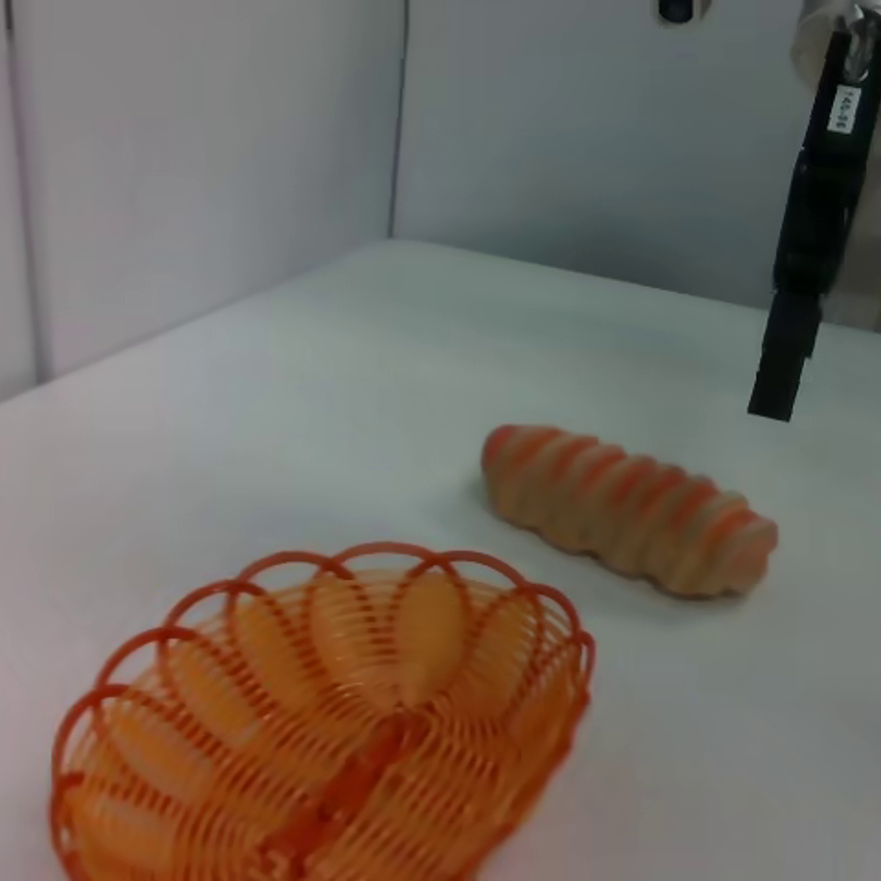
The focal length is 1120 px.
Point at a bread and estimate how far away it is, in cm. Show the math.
Location: (632, 512)
Edges: (481, 456), (766, 565)
Size in the image = √((766 - 481)² + (565 - 456)²) = 305 px
Real size ≈ 13.4 cm
Distance from the camera = focal length × real size / size in the image = 1120 × 13.4 / 305 = 49.2 cm
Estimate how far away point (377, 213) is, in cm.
89.0
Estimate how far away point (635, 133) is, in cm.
86.9
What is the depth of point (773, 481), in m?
0.575
